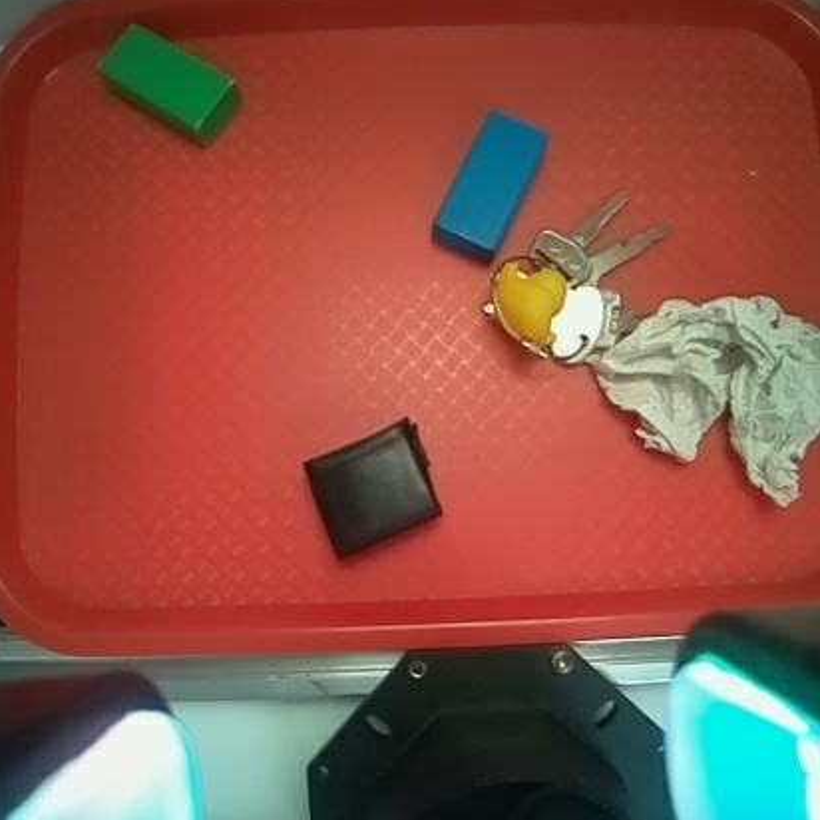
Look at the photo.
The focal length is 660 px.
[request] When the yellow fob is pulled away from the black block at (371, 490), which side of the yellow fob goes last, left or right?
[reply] left
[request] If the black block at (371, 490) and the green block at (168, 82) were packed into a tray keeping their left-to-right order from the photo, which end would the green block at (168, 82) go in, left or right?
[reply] left
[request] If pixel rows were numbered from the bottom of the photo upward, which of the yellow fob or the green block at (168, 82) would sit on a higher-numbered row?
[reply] the green block
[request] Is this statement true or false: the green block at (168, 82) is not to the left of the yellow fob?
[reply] false
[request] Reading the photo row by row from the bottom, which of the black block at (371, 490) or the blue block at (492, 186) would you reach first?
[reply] the black block
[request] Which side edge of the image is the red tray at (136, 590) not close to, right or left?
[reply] right
